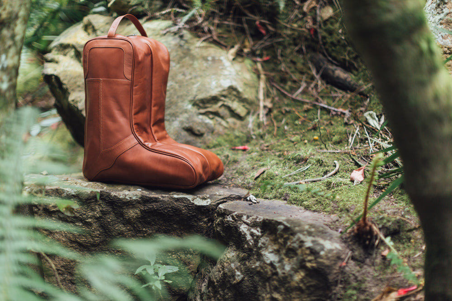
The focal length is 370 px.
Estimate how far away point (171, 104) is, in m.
1.422
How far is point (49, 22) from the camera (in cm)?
188.7
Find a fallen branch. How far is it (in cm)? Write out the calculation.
Pixel: (309, 101)
Edges: (270, 82), (346, 113)
Apparent size = sqrt((346 - 270)**2 + (113 - 82)**2) = 82 px
Real size ~ 31.1 cm
Distance = focal length * real size / apparent size = 370 * 31.1 / 82 = 140.3 cm
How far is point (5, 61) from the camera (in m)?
0.631
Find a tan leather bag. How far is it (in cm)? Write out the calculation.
Pixel: (134, 116)
Edges: (103, 36), (162, 186)
Apparent size = sqrt((162 - 103)**2 + (186 - 36)**2) = 161 px
Real size ~ 45.0 cm
Distance = focal length * real size / apparent size = 370 * 45.0 / 161 = 103.4 cm
